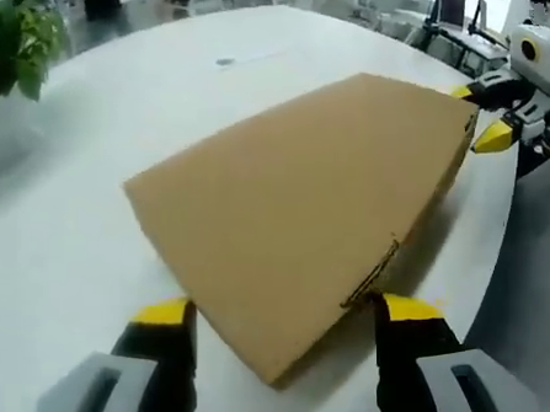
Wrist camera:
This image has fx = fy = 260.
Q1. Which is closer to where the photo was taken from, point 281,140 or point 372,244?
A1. point 372,244

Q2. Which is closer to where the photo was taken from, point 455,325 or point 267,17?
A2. point 455,325

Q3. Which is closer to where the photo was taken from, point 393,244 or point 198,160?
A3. point 393,244

